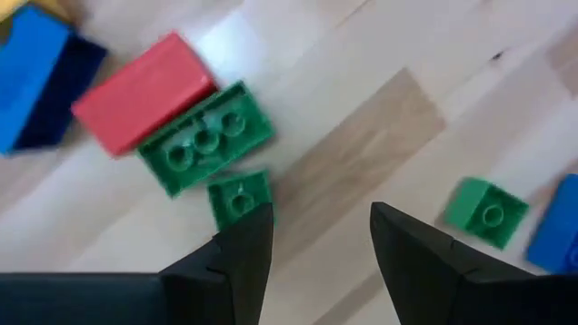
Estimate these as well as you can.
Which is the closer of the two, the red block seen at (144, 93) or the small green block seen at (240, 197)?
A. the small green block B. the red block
B.
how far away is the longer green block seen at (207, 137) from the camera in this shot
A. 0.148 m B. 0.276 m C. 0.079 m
A.
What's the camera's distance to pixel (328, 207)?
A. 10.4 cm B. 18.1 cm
B.
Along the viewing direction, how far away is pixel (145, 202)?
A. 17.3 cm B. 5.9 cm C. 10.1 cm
A.
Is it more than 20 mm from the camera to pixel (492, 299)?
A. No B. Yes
B.
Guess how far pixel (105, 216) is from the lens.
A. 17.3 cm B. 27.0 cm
A.
